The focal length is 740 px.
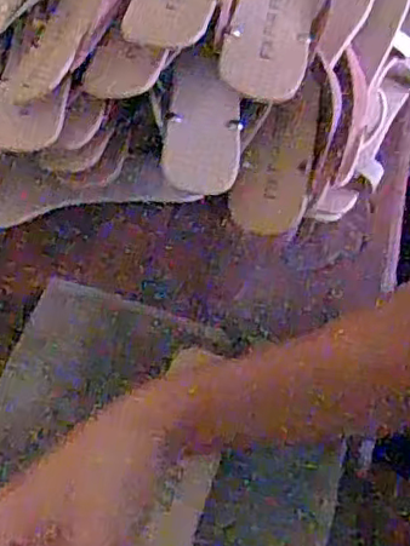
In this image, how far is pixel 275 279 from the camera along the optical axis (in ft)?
1.658

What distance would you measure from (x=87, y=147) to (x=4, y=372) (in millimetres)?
157

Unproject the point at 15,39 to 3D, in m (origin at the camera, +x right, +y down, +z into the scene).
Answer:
(-0.129, -0.158, 0.477)

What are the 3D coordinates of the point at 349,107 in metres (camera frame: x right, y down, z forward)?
(0.103, -0.117, 0.515)

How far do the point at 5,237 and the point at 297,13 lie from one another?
263 millimetres

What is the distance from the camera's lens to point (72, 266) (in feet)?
1.717

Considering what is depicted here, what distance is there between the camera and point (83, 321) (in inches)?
20.08

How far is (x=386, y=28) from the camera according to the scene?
57.1 cm

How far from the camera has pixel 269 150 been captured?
494mm

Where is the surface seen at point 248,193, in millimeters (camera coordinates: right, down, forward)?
(29, -54, 497)

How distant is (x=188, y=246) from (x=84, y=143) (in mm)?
101

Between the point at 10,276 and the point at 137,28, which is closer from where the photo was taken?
the point at 137,28

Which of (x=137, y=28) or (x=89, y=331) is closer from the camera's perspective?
(x=137, y=28)

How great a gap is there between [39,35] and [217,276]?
0.204 m

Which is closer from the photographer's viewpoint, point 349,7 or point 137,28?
point 137,28

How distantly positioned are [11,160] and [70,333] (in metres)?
0.123

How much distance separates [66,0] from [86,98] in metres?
0.071

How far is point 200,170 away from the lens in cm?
49.5

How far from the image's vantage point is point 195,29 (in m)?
0.431

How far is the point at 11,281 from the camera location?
0.525 m

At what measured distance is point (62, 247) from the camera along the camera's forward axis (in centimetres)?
52.5
